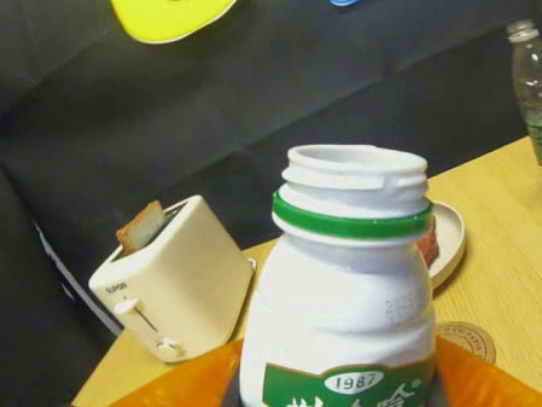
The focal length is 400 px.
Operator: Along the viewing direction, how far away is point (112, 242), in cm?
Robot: Its depth is about 83 centimetres.
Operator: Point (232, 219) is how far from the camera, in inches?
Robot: 30 inches from the camera.
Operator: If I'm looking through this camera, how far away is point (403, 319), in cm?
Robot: 9 centimetres.
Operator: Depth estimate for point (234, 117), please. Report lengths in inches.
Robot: Depth: 27 inches.
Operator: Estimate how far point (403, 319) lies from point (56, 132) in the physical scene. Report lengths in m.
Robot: Around 0.86 metres, point to point.
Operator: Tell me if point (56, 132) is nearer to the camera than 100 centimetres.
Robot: Yes
